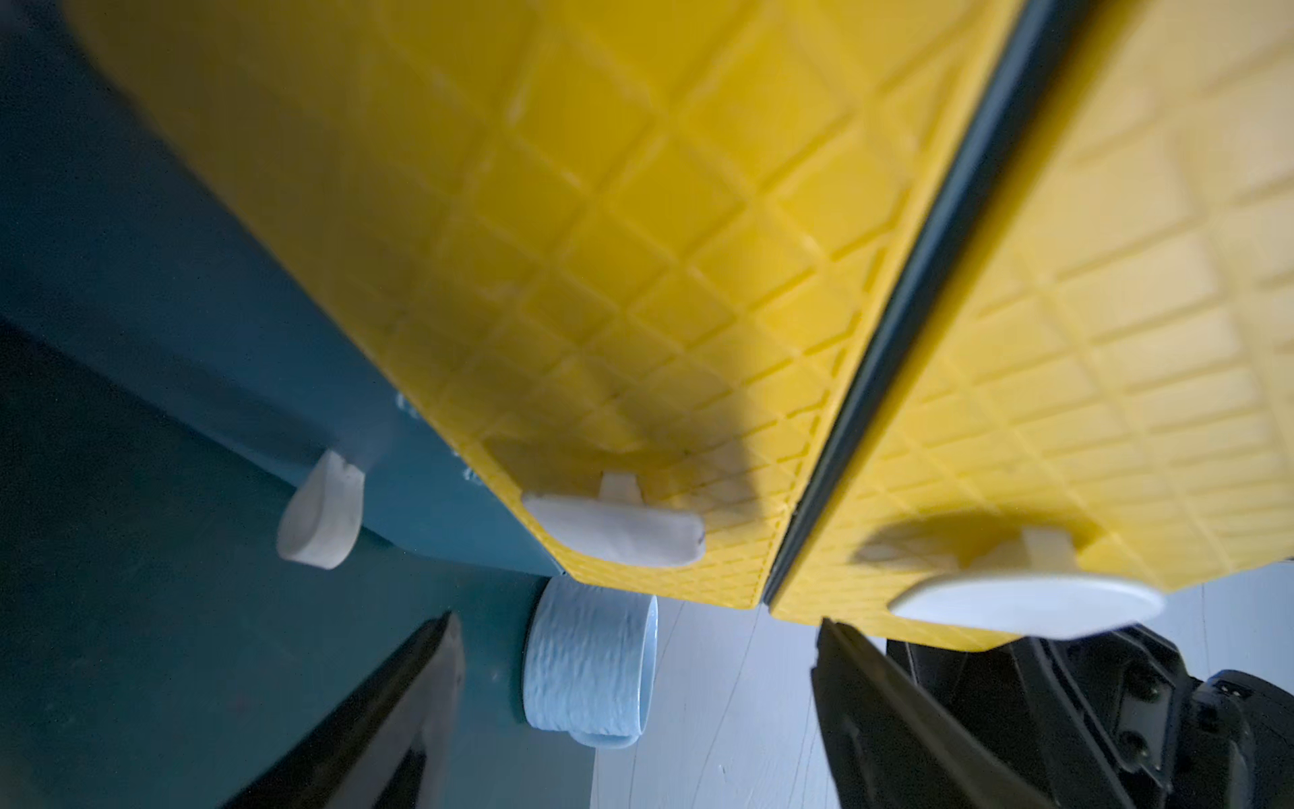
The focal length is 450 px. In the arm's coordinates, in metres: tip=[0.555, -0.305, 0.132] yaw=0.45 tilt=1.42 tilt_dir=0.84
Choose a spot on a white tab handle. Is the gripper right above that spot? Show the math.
White tab handle: pixel (616, 536)
Going straight down, the gripper lands at: (184, 602)
Error right in the picture ≈ -0.001 m
Error up in the picture ≈ 0.024 m
Picture right, in the arm's axes = (cos(yaw), sin(yaw)) = (cos(0.45), sin(0.45)) = (0.900, 0.435)
Picture up, in the arm's axes = (-sin(yaw), cos(yaw)) = (-0.435, 0.900)
Move = error right × picture right + error up × picture up = -0.001 × (0.900, 0.435) + 0.024 × (-0.435, 0.900) = (-0.011, 0.021) m
Target = tip + move = (0.555, -0.305) + (-0.011, 0.021) = (0.544, -0.284) m
Length of the move = √((-0.011)² + 0.021²) = 0.024 m
Lined up (within 0.02 m)? 0.024 ≥ 0.02, so no
